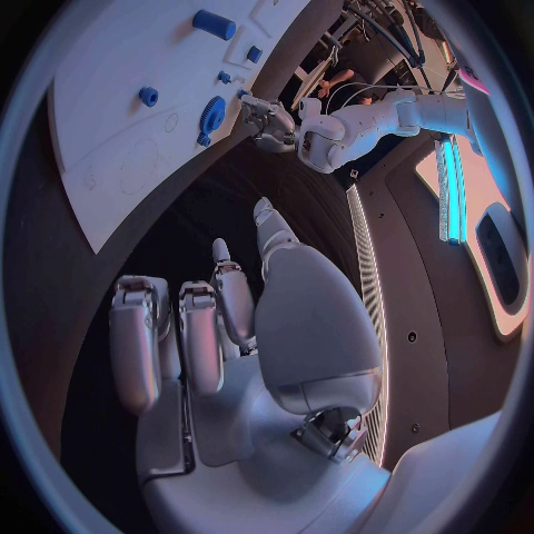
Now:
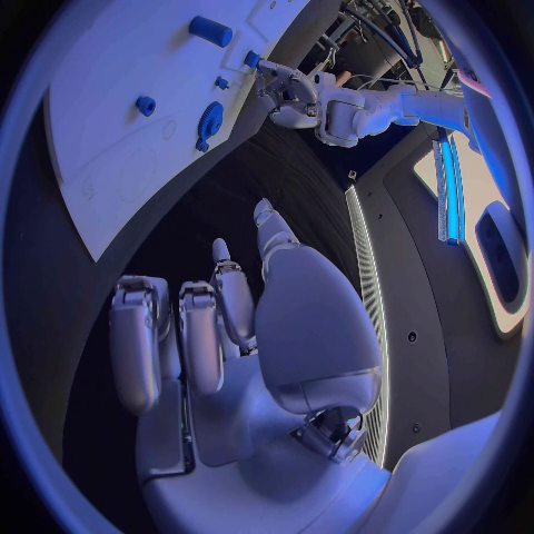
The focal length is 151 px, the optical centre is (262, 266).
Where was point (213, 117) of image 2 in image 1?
[215, 111]
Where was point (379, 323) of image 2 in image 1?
[379, 321]
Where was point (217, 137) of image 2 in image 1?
[219, 132]
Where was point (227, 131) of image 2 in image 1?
[229, 126]
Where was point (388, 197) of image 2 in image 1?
[390, 197]
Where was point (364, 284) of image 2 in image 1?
[364, 279]
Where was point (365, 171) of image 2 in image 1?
[367, 170]
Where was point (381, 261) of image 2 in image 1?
[381, 259]
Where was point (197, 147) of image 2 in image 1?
[199, 141]
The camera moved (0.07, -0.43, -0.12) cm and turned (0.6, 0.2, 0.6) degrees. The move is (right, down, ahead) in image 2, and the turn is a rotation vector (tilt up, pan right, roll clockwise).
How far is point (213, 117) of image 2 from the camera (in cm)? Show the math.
In image 1: (215, 111)
Lens distortion: too large to triangulate
Depth ≈ 20.2 cm
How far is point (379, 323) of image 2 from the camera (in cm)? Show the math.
In image 1: (379, 321)
Lens distortion: too large to triangulate
Depth ≈ 119.4 cm
